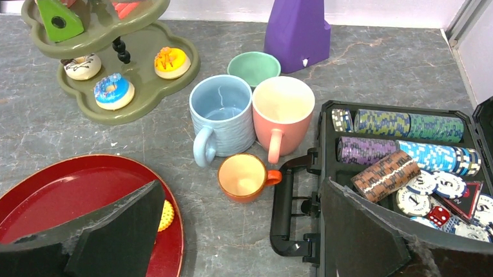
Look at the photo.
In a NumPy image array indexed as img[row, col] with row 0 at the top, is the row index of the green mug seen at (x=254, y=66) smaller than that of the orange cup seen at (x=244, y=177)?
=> Yes
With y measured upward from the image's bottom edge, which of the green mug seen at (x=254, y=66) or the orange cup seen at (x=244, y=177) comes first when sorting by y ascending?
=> The orange cup
